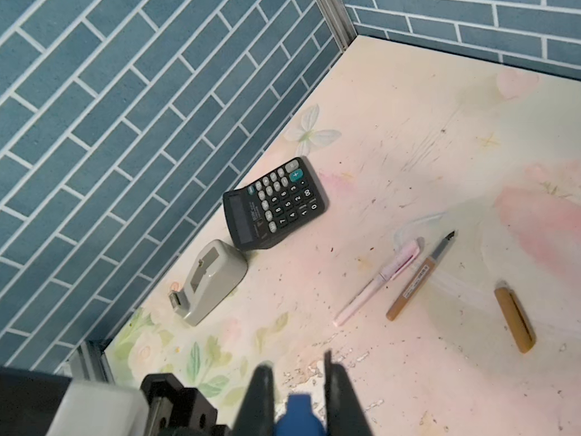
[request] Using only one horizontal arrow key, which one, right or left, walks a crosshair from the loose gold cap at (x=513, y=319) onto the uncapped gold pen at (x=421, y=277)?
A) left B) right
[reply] A) left
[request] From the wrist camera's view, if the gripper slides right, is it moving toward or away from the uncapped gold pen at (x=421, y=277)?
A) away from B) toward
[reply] B) toward
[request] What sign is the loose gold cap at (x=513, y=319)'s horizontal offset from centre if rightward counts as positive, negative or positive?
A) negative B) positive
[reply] B) positive
